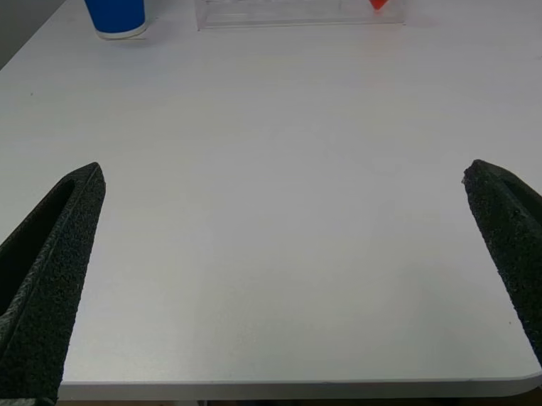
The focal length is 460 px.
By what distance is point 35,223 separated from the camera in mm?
93

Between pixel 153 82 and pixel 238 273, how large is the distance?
24.5cm

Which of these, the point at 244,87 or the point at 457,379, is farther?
the point at 244,87

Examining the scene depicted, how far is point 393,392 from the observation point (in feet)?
0.714

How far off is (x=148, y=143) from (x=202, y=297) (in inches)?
6.12

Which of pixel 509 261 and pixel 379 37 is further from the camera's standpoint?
pixel 379 37

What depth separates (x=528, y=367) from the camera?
0.217 m

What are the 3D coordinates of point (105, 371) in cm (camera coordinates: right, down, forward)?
(-8.0, 8.2, 22.1)

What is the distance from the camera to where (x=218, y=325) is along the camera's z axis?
0.238 metres

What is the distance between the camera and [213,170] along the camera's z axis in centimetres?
33.1

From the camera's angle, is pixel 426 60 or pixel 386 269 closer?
pixel 386 269

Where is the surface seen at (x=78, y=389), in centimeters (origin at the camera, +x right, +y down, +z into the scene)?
(-9.3, 9.0, 22.0)

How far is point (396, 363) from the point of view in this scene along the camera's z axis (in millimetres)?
222

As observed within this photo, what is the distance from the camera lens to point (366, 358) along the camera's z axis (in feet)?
0.733

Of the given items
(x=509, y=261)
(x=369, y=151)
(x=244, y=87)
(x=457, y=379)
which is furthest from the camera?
(x=244, y=87)

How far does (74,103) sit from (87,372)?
0.269 m

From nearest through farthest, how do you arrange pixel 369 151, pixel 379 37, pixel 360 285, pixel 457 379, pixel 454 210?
1. pixel 457 379
2. pixel 360 285
3. pixel 454 210
4. pixel 369 151
5. pixel 379 37

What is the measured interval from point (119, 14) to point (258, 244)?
353 mm

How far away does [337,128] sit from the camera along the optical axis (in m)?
0.363

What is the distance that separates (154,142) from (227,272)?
0.146 metres

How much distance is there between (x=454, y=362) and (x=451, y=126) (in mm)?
201

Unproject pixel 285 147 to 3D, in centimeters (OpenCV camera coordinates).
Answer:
(1.1, -4.2, 34.7)

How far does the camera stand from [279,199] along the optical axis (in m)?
0.306
